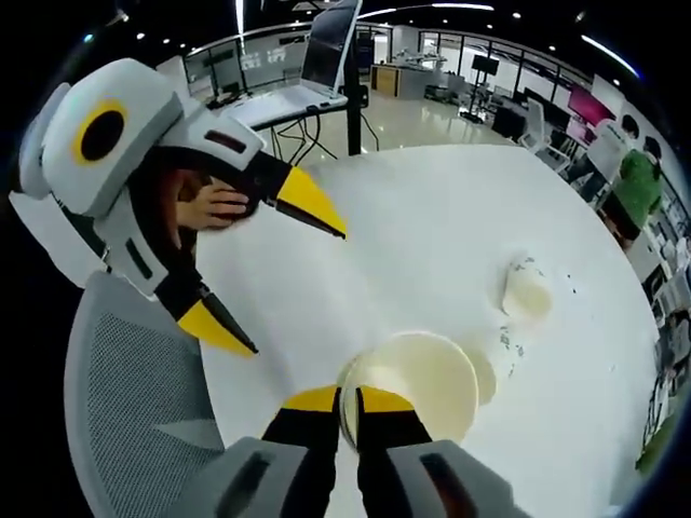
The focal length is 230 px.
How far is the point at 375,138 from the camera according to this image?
211.8 cm

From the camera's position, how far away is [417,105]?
10.188 ft

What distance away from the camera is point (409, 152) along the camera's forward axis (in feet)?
1.631

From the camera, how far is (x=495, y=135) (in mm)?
2550

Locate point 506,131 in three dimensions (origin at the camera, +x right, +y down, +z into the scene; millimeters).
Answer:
(2487, -2284, 2313)

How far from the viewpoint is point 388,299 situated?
277mm

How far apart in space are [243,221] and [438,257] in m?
0.332

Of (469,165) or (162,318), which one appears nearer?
(162,318)

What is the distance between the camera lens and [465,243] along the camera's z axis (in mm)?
327

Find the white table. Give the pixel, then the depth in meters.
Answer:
(432, 227), 0.347 meters

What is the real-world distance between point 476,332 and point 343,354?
0.550ft

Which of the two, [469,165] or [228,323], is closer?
[228,323]

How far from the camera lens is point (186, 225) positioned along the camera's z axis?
13.79 inches

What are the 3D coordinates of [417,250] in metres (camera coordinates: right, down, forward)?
(0.102, -0.039, 0.318)

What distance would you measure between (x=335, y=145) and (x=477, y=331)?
2.309 metres

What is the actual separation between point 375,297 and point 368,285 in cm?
1.9

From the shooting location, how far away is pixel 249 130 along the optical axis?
101 mm

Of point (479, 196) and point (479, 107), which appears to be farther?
point (479, 107)
